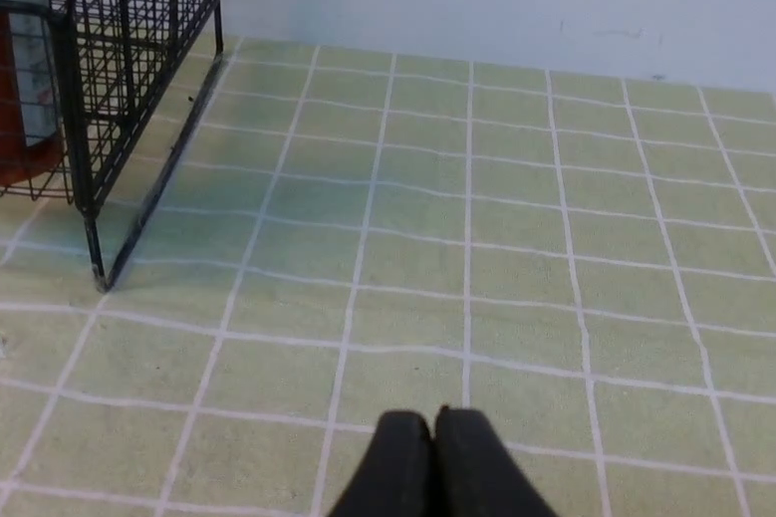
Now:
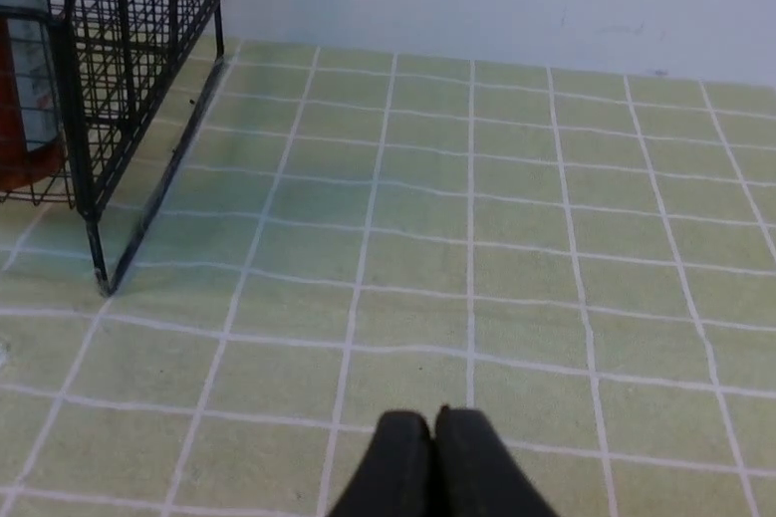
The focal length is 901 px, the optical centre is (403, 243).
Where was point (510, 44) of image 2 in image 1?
[509, 46]
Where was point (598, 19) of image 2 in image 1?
[597, 22]
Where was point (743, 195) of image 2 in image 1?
[740, 200]
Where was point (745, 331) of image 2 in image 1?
[740, 335]
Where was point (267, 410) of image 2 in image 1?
[263, 409]
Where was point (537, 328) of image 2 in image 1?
[533, 330]
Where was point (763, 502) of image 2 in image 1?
[756, 506]
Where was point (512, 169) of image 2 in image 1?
[510, 171]
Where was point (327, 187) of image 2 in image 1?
[325, 186]
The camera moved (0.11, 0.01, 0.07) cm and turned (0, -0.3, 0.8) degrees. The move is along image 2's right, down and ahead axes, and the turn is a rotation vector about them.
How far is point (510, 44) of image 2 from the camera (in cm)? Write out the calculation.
Match in image 1: (509, 46)
Lens distortion: small
Without the rotation = (509, 46) rotated by (0, 0.3, -0.8) degrees = (511, 44)
Shift in x = 511 - 510 = 1 px, too small to triangulate
Depth ~ 56.9 cm
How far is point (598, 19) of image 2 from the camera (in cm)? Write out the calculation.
Match in image 1: (597, 22)
Lens distortion: small
Without the rotation = (597, 22) rotated by (0, 0.3, -0.8) degrees = (599, 19)
Shift in x = 599 - 598 = 1 px, too small to triangulate
Depth ~ 55.6 cm
